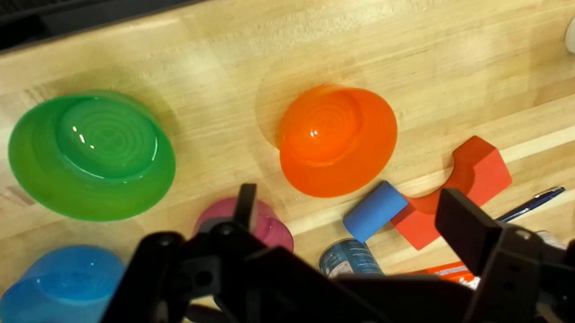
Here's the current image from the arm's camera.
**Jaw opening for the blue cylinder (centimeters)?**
4.0 cm

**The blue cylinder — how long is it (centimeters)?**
7.7 cm

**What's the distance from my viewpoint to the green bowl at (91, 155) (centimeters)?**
30.4 cm

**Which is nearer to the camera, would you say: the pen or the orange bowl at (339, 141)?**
the orange bowl

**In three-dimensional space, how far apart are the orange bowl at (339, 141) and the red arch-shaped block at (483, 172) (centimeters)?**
18.3 cm

